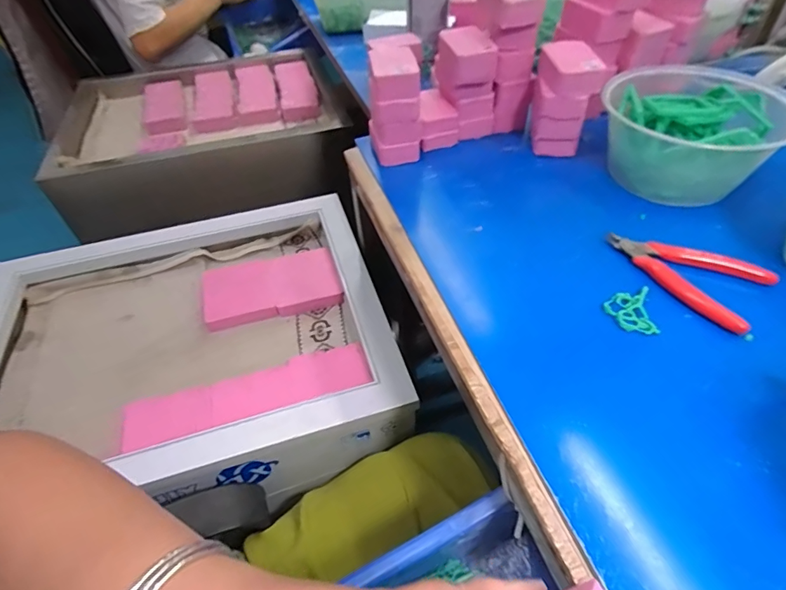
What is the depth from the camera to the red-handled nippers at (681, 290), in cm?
37.2
